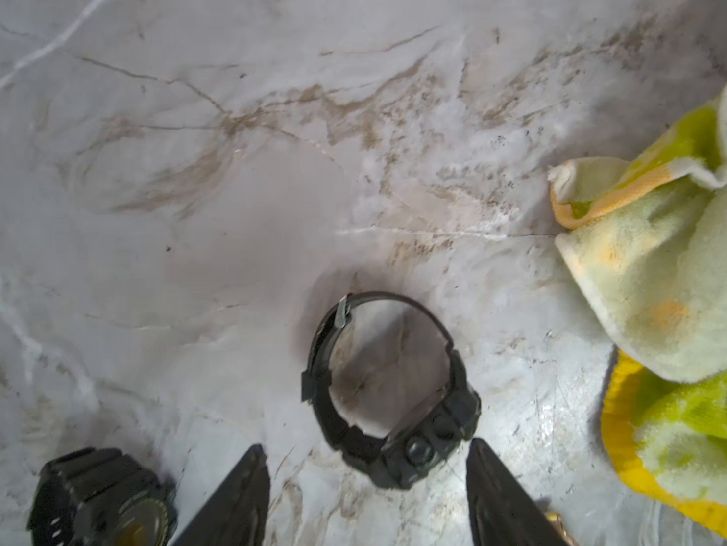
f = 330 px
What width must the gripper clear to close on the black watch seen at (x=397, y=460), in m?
0.08 m
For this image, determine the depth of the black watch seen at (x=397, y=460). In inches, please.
5 in
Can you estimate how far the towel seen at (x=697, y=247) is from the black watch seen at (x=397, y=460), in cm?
13 cm
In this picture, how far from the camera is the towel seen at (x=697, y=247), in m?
0.12 m
